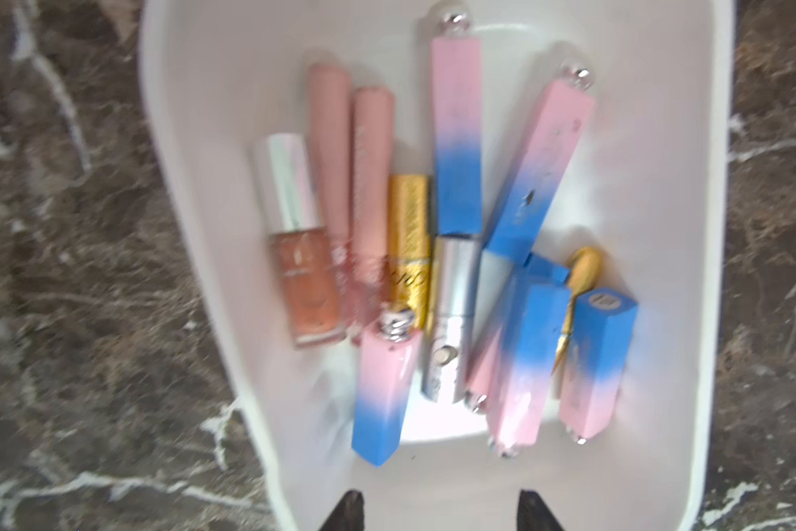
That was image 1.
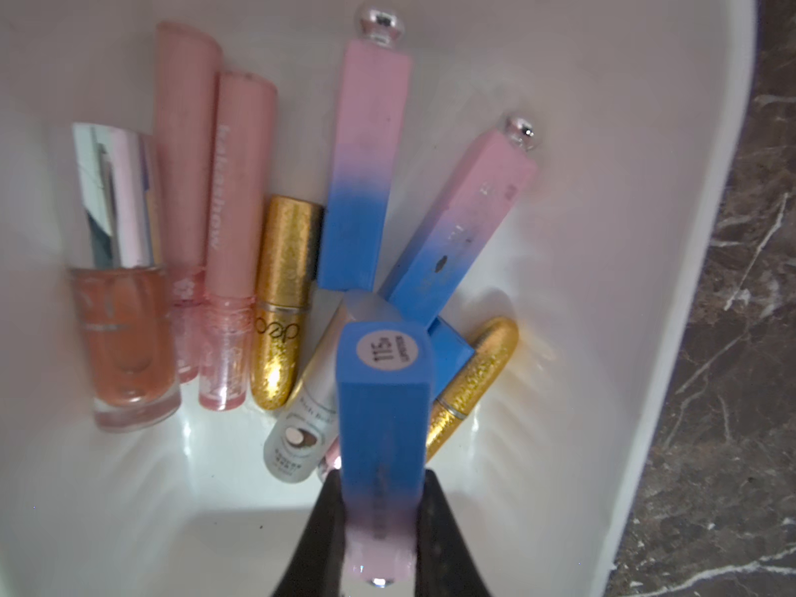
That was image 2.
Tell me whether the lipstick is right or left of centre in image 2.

left

